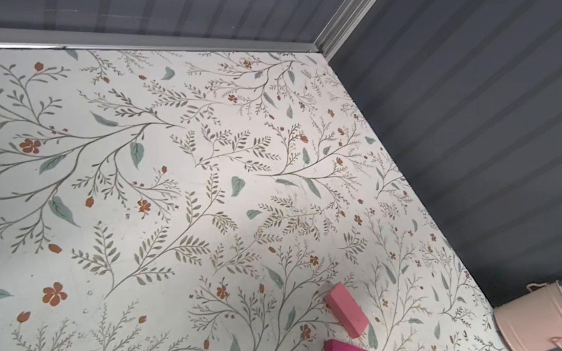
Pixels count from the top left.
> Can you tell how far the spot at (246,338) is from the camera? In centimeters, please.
33.3
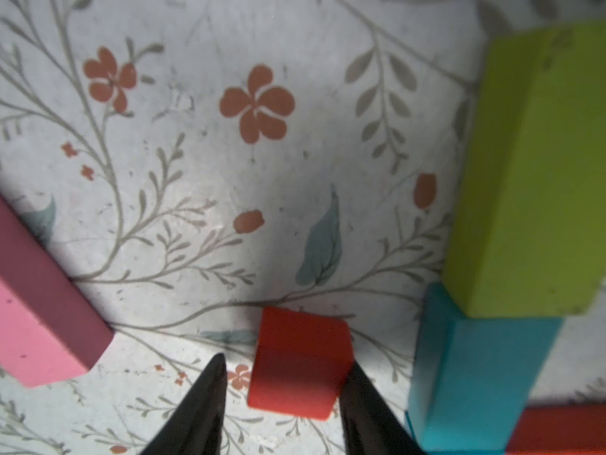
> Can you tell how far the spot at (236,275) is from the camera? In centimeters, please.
8.1
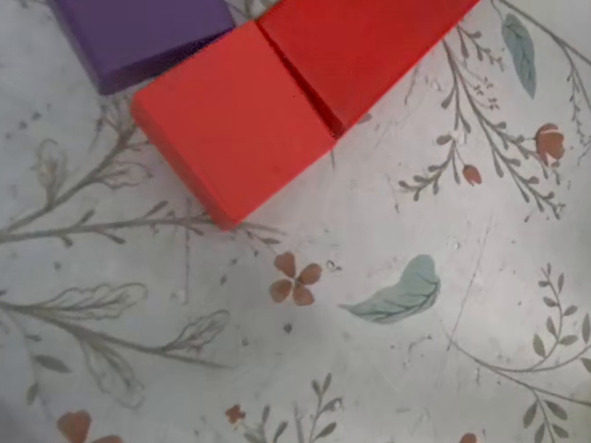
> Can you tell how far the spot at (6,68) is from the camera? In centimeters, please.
13.8
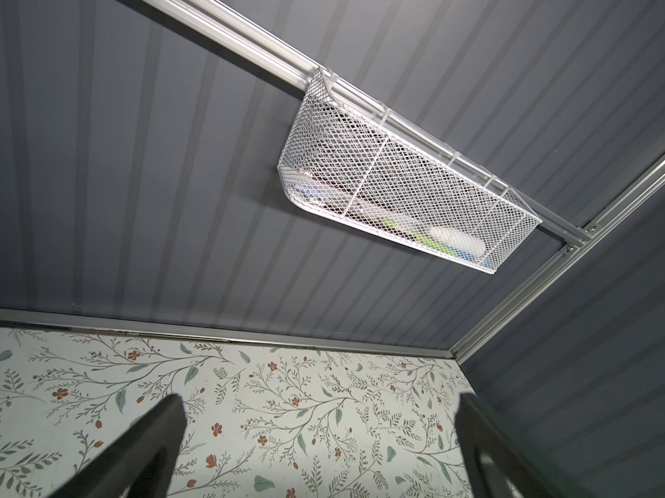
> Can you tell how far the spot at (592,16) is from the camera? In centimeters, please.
40.2
